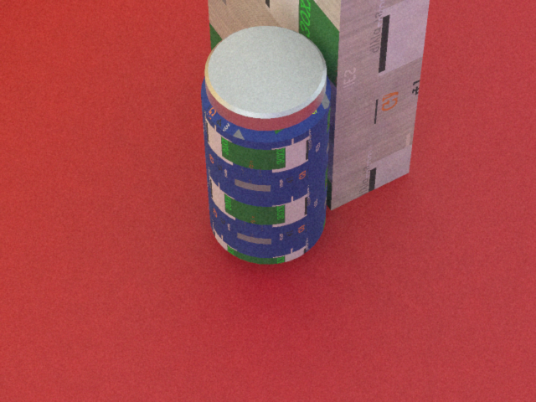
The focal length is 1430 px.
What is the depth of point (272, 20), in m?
0.887
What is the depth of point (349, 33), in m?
0.806
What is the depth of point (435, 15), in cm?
104.3
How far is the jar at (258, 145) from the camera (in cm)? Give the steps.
Physical size: about 7.4 cm
Endpoints: (204, 145), (328, 145)
Size in the image = 328 - 204 = 124 px
Distance from the camera = focal length * physical size / size in the image = 1430 * 7.4 / 124 = 85.3 cm
